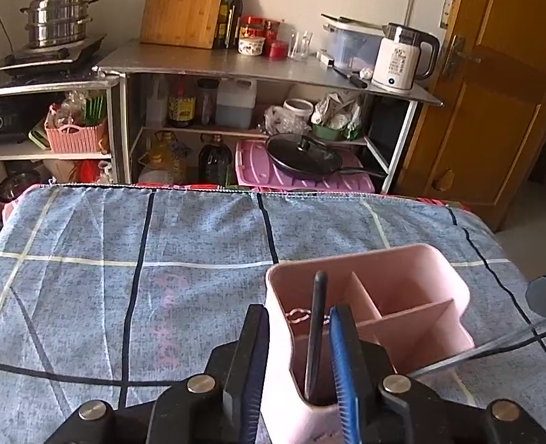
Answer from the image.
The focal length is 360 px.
The z-distance from the camera to the spot at (213,143) is 1.60 m.
Measured from the camera, the spot at (409,159) is 1.47 m away.
The estimated distance from the spot at (349,11) to the spot at (409,159) is 0.71 m.
